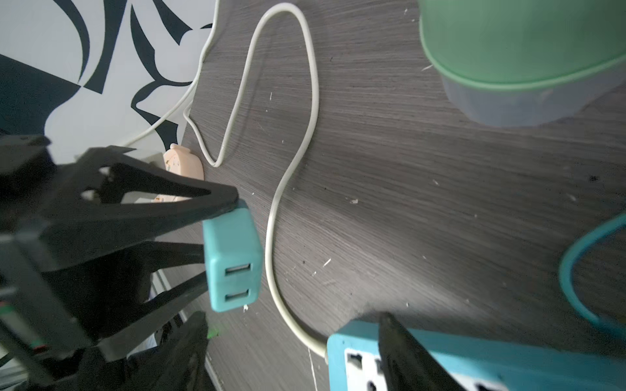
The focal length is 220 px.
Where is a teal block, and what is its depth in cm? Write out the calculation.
Position in the image: (233, 250)
Endpoints: (204, 259), (262, 251)
Apparent size = √((262 - 204)² + (259 - 251)²) = 59 px
Actual size ≈ 2.7 cm
Distance from the camera = focal length × actual size / apparent size = 220 × 2.7 / 59 = 10.1 cm
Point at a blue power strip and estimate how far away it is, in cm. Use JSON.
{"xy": [487, 365], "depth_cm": 10.5}
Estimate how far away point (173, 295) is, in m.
0.13
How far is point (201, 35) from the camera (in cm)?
46.9
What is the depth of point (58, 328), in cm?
8.7
